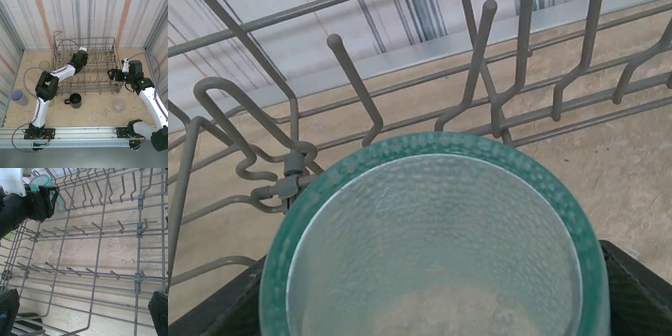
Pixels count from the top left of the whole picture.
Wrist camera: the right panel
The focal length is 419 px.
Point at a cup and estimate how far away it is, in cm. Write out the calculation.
Location: (430, 231)
Endpoints: (267, 255), (603, 255)
Size in the image = 603 - 267 = 336 px
Real size ~ 5.7 cm
Distance from the camera = focal length * real size / size in the image = 419 * 5.7 / 336 = 7.1 cm
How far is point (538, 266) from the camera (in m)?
0.071
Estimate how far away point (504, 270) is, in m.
0.072
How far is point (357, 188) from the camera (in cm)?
7.7
